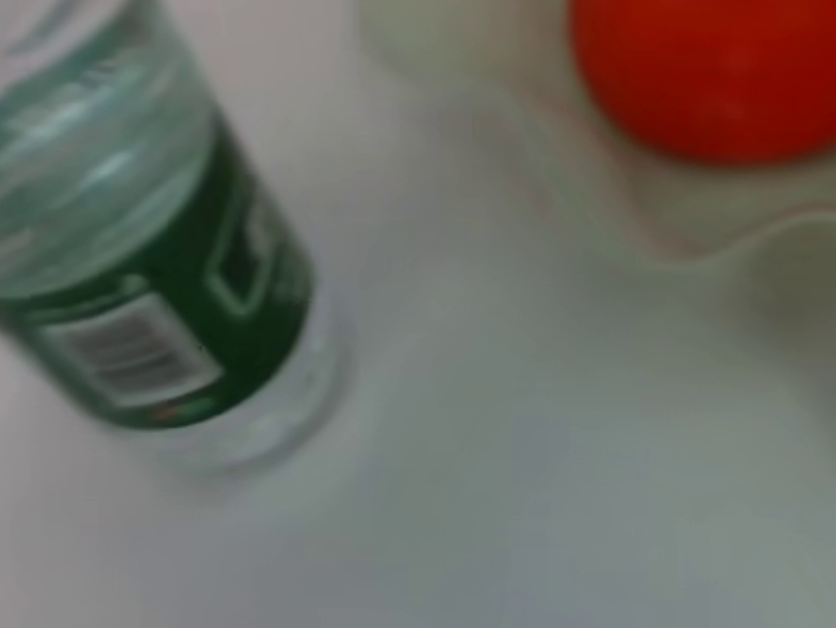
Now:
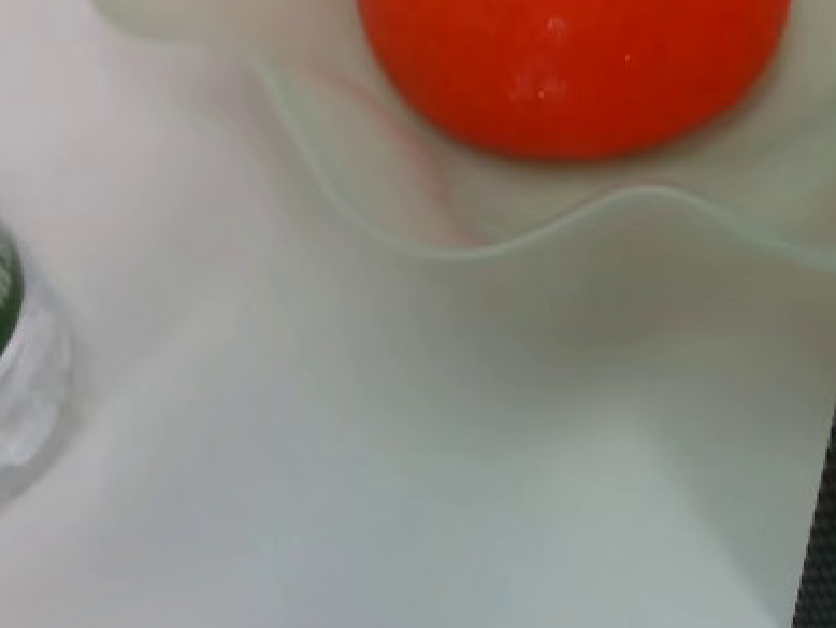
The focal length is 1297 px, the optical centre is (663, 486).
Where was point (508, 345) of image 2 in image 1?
[688, 324]
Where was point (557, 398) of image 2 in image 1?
[730, 371]
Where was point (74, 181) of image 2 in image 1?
[325, 177]
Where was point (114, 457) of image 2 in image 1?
[374, 414]
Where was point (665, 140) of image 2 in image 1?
[823, 146]
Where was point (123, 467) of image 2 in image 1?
[381, 423]
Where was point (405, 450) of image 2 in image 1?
[605, 413]
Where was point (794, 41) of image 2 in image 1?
out of view
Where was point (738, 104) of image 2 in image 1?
out of view
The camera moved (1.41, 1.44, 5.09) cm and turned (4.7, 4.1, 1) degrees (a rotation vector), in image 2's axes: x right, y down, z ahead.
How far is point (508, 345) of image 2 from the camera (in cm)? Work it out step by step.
Same point in image 1: (688, 324)
Lens distortion: small
With the camera's turn undone = (688, 324) rotated by (-4.7, -4.1, -1) degrees = (593, 432)
Disparity in y = 432 - 345 = 87 px
Pixels from centre = 432 - 486 = -54 px
Depth = (focal length · move down - pixels from centre · move ahead) / disparity = (1297 · 1.44 - (-54) · 5.09) / 87 = (1867.68 - (-274.86)) / 87 = 2142.54 / 87 = 24.6 cm
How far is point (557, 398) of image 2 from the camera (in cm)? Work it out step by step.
Same point in image 1: (730, 371)
Lens distortion: small
With the camera's turn undone = (730, 371) rotated by (-4.7, -4.1, -1) degrees = (636, 477)
Disparity in x = 636 - 557 = 79 px
Pixels from centre = 636 - 663 = -27 px
Depth = (focal length · move right - pixels from centre · move ahead) / disparity = (1297 · 1.41 - (-27) · 5.09) / 79 = (1828.77 - (-137.43)) / 79 = 1966.2 / 79 = 24.9 cm
